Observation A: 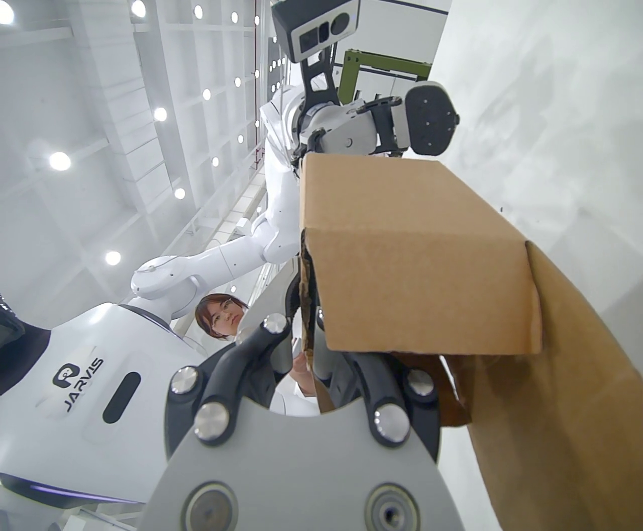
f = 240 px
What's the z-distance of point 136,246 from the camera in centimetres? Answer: I'd say 404.4 cm.
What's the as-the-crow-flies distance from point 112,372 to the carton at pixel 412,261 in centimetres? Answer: Straight line: 43.5 cm.
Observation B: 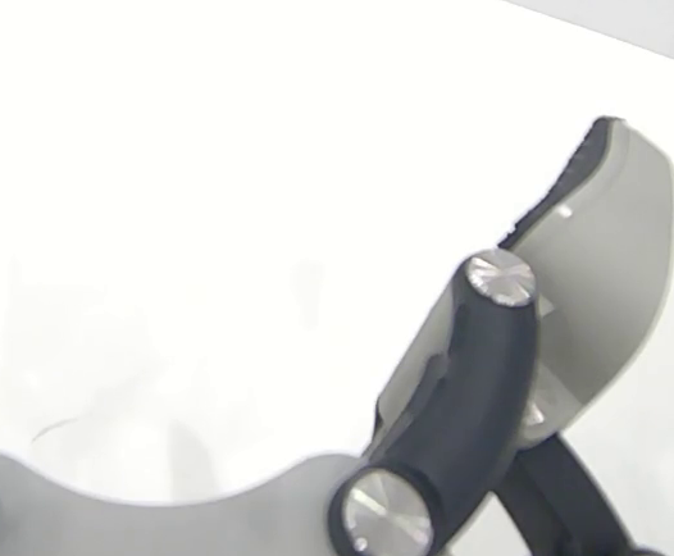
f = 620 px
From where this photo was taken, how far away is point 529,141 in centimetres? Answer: Its depth is about 28.7 cm.
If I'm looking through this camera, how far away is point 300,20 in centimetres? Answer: That's 32.6 cm.
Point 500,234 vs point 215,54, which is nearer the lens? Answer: Should be point 500,234.
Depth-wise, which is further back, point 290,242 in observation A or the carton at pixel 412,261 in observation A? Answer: Point 290,242 in observation A sits farther back.
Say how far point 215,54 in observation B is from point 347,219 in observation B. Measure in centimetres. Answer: approx 12.7 cm
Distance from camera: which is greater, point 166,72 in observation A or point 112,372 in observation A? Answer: It would be point 166,72 in observation A.
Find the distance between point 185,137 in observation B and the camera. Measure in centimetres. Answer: The camera is 31.5 cm from point 185,137 in observation B.
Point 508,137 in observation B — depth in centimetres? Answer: Depth: 28.9 cm.
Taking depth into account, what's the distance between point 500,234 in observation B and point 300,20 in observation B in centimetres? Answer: roughly 15.7 cm
